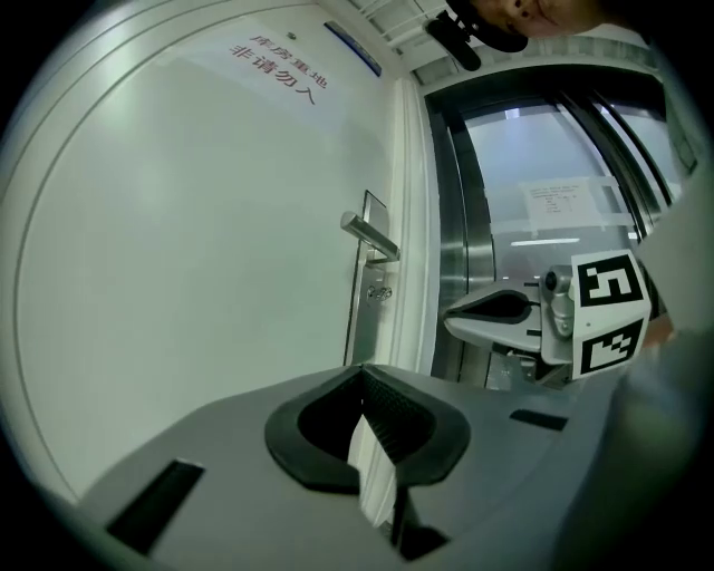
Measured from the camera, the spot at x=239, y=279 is six inches away.
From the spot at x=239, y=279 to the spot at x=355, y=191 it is nine inches.
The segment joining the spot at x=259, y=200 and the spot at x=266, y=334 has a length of six inches.
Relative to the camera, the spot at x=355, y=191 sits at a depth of eleven inches.
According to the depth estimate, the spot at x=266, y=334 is seven inches from the camera.
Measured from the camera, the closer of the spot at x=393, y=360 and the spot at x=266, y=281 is the spot at x=266, y=281.
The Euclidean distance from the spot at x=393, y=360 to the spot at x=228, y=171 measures sixteen inches.
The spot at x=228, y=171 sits five inches from the camera.
